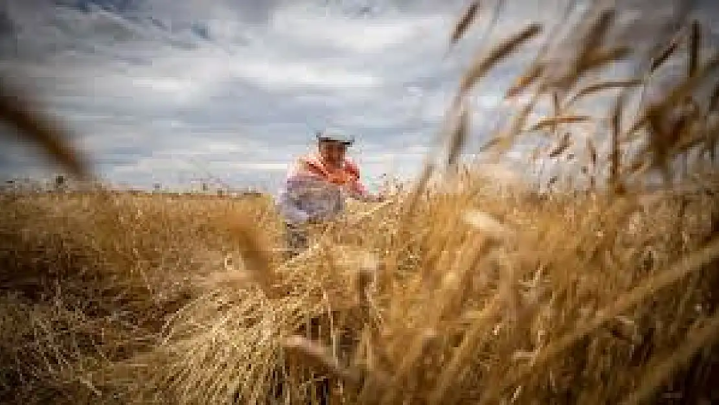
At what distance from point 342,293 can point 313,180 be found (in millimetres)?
1934

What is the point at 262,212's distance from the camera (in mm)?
5066

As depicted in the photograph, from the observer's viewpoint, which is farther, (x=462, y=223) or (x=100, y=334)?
(x=100, y=334)

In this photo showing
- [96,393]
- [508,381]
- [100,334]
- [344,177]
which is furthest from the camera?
[344,177]

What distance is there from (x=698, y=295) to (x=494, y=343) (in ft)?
1.93

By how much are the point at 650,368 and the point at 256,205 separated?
4258 mm

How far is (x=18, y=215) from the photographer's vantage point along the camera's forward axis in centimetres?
584

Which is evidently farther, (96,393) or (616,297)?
(96,393)

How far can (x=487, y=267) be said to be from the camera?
123cm

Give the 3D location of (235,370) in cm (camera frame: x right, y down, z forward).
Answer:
(-50, 69, 243)

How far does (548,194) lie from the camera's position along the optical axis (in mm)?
1988

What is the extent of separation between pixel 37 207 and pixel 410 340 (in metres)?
6.07

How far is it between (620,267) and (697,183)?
260mm

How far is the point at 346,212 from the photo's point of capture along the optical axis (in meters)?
3.31

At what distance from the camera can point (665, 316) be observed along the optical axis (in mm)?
1369

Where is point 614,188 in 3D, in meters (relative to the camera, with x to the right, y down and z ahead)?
(0.54, -0.03, 1.25)

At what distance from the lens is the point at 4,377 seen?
304cm

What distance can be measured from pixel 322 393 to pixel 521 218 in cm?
106

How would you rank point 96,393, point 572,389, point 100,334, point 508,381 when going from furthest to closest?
1. point 100,334
2. point 96,393
3. point 572,389
4. point 508,381

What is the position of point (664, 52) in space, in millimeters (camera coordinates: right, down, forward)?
(675, -332, 1321)

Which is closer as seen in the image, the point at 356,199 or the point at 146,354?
the point at 146,354

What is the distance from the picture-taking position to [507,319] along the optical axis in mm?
1406

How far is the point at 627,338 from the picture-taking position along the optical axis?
54.3 inches
